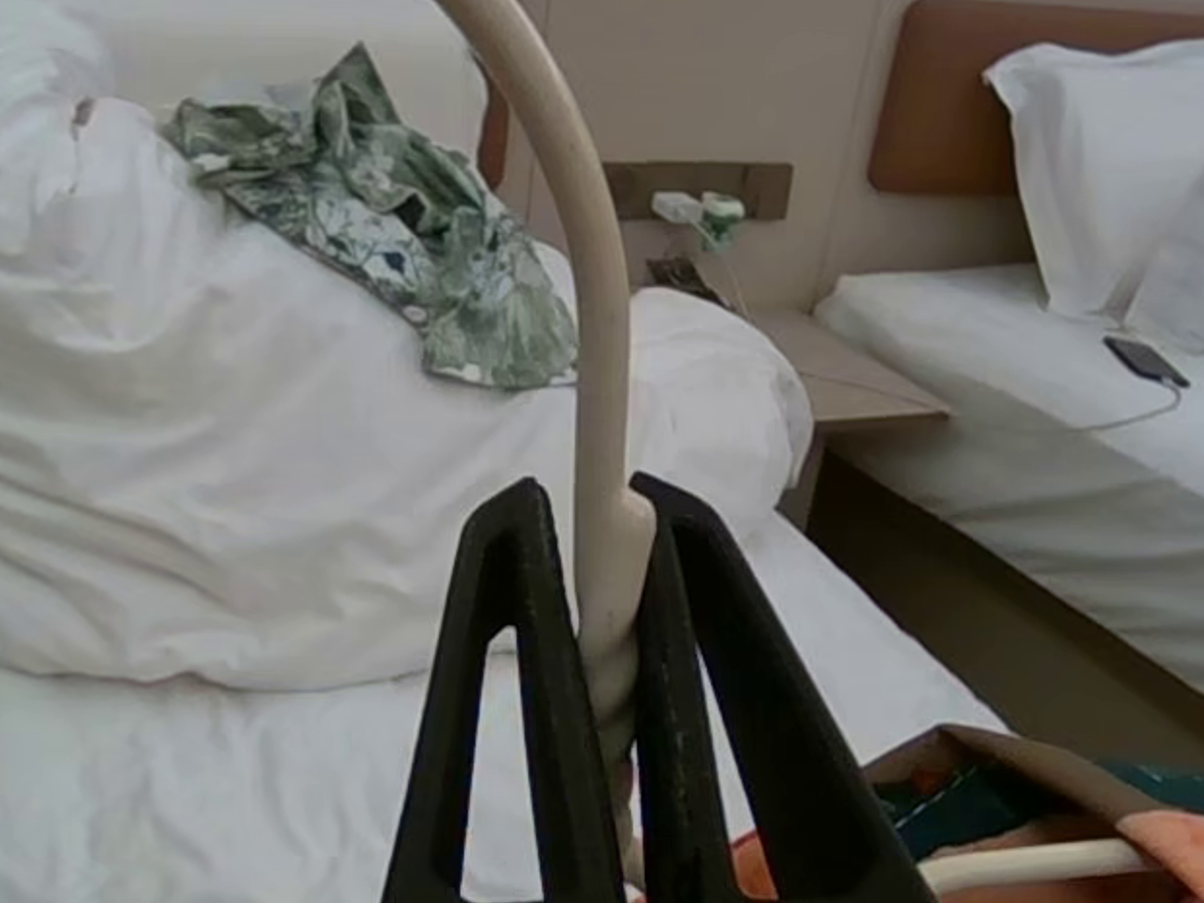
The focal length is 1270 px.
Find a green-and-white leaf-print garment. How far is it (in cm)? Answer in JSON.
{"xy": [379, 212], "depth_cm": 98.7}
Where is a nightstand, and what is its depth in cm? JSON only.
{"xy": [845, 375], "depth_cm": 188.2}
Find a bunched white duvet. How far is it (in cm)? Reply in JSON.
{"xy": [49, 387], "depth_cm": 92.0}
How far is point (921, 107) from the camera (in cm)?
199.7
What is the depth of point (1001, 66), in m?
1.980
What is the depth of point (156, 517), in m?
0.921
